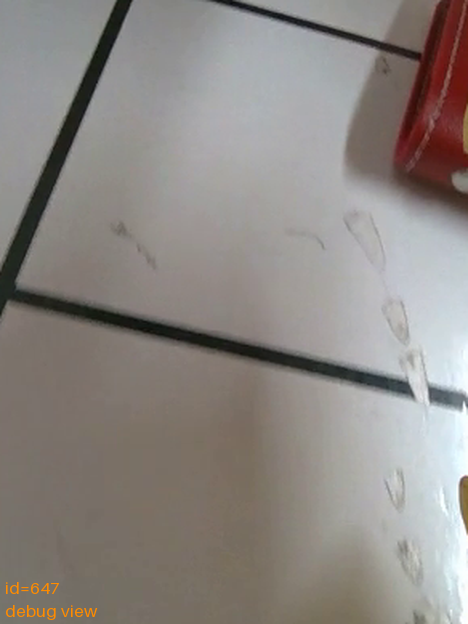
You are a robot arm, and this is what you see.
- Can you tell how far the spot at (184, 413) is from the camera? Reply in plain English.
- The depth is 11.8 centimetres.
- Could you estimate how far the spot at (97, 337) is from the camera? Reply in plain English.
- About 12.2 centimetres.
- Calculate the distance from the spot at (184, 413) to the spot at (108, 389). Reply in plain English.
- That's roughly 1.5 centimetres.
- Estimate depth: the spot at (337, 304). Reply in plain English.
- It's roughly 13.4 centimetres from the lens.
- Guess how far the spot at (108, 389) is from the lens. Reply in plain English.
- About 11.8 centimetres from the camera.
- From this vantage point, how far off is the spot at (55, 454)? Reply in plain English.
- The camera is 11.1 centimetres from the spot at (55, 454).
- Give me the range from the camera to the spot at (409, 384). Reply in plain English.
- 12.8 centimetres or so.
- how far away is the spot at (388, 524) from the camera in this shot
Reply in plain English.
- Roughly 11.4 centimetres from the viewpoint.
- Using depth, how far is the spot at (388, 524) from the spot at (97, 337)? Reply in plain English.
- My estimate is 6.5 centimetres.
